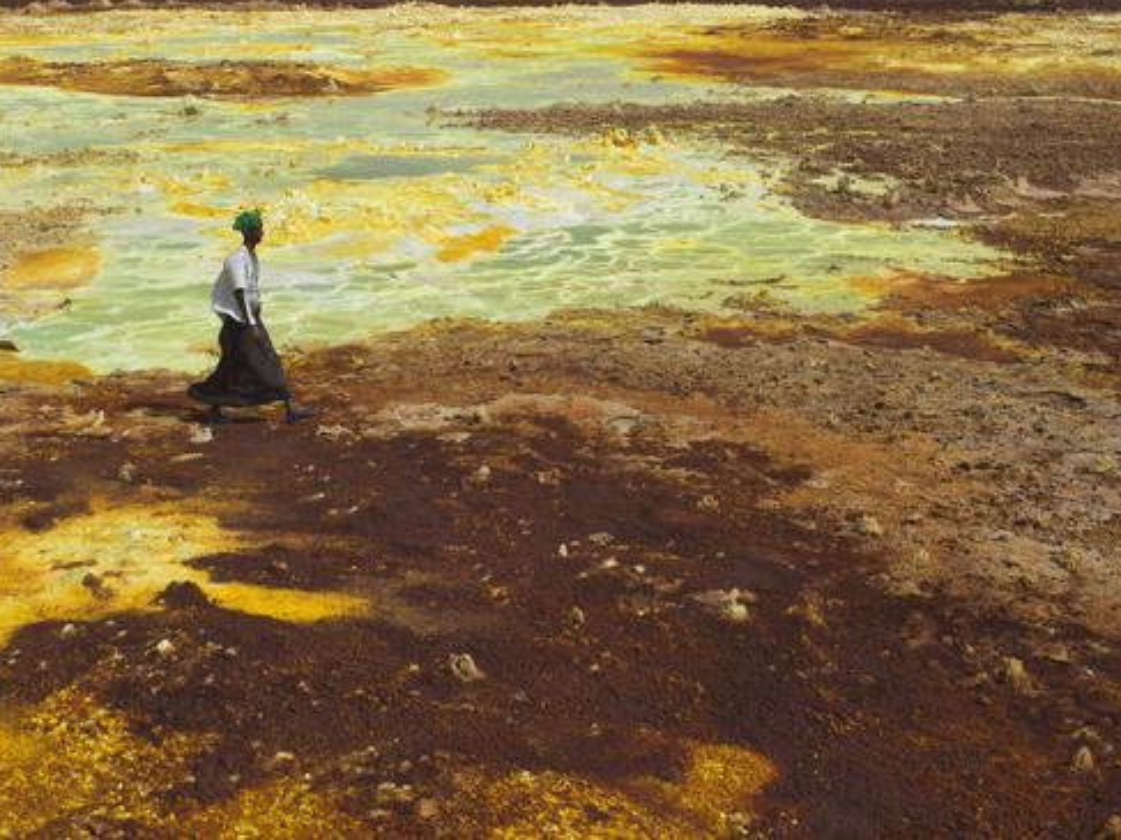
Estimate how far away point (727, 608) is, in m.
6.42
